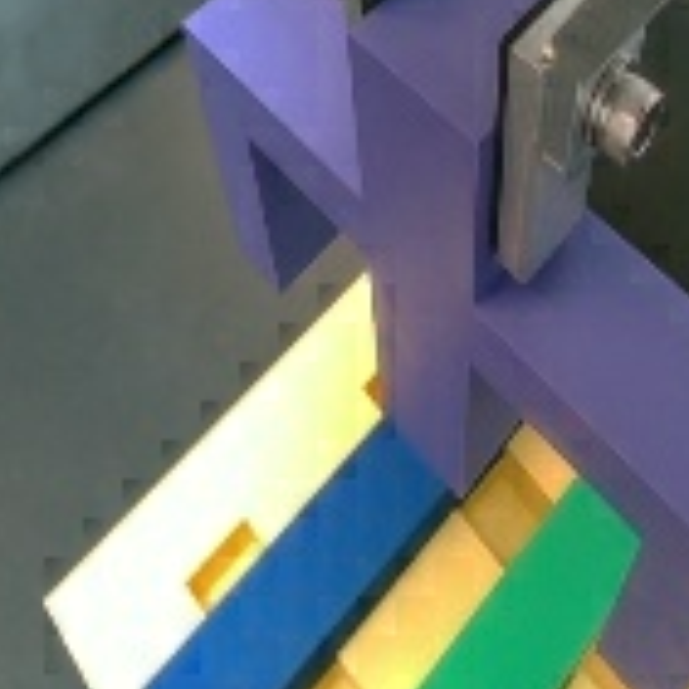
Give the depth of the surface at (447, 549) relative to the camera. (Unit: centimetres) Just the number.
33.1

what depth is the surface at (329, 163) at
(Unit: centimetres) Just the number.
16.6

camera to the surface at (26, 676) distance pls
(Unit: centimetres) Just the number.
38.1

Looking at this photo, what's the depth of the surface at (183, 12) in centimetres? Just the number.
53.3

Let me know the depth of the surface at (403, 178). (Unit: centimetres) Just the number.
14.2

dist the surface at (183, 12) to the surface at (26, 676) in centimetres? Just the number.
33.1

Estimate how far from the lens the surface at (486, 114) is. (Unit: centimetres) Just the number.
12.1

What's the z-distance of the surface at (549, 105) from the camera in centimetres? Just the number.
10.9

